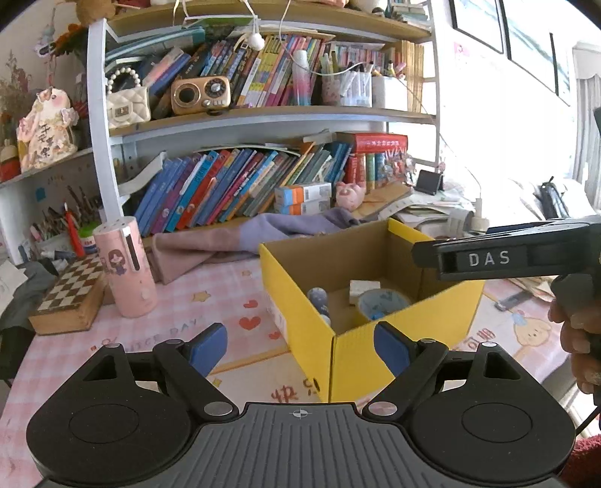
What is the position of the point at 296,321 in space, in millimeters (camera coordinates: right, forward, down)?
(-6, 303, 69)

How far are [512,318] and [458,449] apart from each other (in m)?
0.467

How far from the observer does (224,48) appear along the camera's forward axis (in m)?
0.525

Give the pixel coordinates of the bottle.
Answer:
(318, 300)

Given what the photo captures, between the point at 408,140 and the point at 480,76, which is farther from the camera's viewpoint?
the point at 480,76

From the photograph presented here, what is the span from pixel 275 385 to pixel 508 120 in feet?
6.149

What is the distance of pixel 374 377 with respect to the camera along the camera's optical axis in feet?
0.898

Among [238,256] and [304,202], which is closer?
[238,256]

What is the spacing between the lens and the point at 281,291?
336mm

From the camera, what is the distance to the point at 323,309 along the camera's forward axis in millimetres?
386

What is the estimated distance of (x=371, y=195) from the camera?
0.770 metres

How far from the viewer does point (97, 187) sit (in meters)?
0.682

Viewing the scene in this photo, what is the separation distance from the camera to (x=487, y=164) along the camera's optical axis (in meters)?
1.266

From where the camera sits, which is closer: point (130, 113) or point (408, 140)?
point (130, 113)

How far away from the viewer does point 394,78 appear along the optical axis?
61.2 centimetres

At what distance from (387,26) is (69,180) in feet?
3.526

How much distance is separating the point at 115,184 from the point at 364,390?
606 mm

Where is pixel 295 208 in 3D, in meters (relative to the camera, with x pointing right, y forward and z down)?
(-0.016, 0.700, -0.128)
